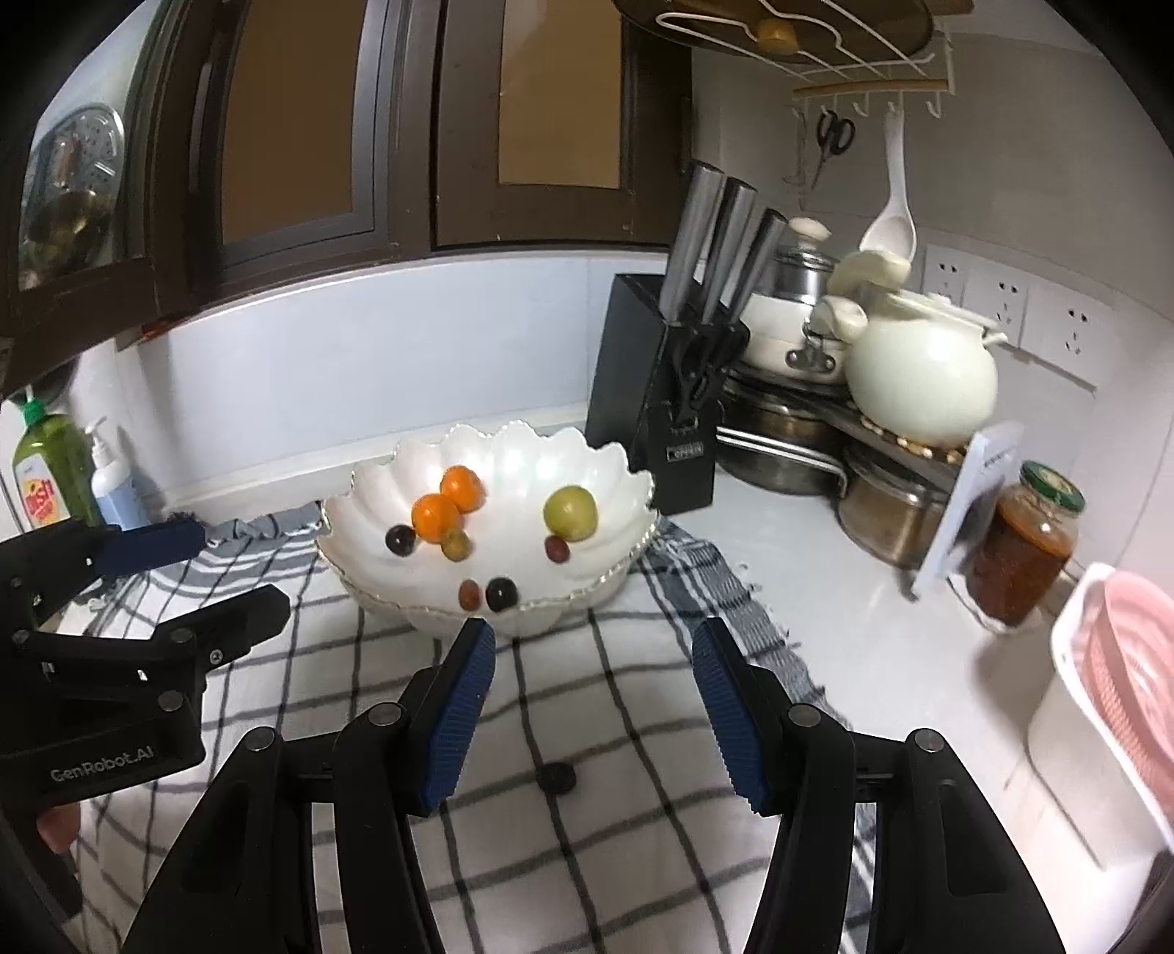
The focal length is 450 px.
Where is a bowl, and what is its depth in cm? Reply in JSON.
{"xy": [519, 465], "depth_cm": 47.4}
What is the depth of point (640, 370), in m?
0.38
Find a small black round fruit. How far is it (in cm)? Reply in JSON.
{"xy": [499, 591], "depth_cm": 32.0}
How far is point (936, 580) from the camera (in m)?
0.35
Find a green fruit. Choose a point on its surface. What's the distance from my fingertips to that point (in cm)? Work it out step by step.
Where the fingertips would meet: at (597, 630), depth ~ 12.9 cm
Green fruit: at (572, 514), depth ~ 38.5 cm
Ahead = object depth - fingertip depth = 38.5 - 12.9 = 25.6 cm
Right of the fingertips ~ -1.9 cm
Down from the fingertips ~ -2.8 cm
Distance = sqrt(ahead**2 + right**2 + down**2) = sqrt(25.6**2 + (-1.9)**2 + (-2.8)**2) = 25.8 cm
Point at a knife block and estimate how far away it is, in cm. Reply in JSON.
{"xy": [633, 405], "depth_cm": 41.2}
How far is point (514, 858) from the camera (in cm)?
18.0
